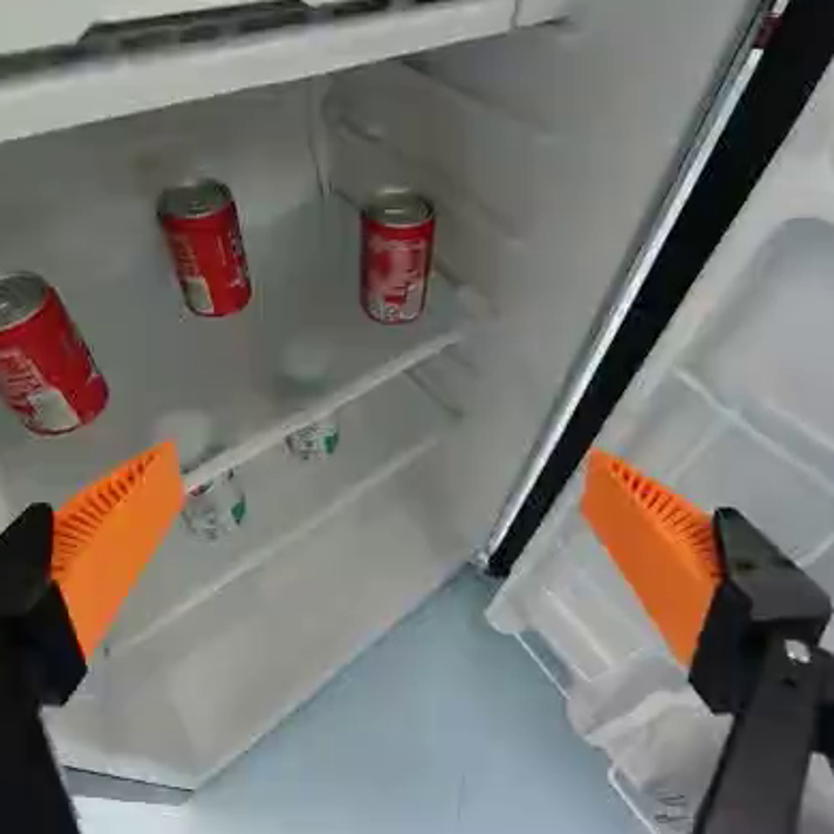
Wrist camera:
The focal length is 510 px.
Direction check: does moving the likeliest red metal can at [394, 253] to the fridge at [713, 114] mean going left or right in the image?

right

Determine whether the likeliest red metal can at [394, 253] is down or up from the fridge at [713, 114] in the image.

down

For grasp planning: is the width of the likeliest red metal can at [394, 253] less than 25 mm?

no

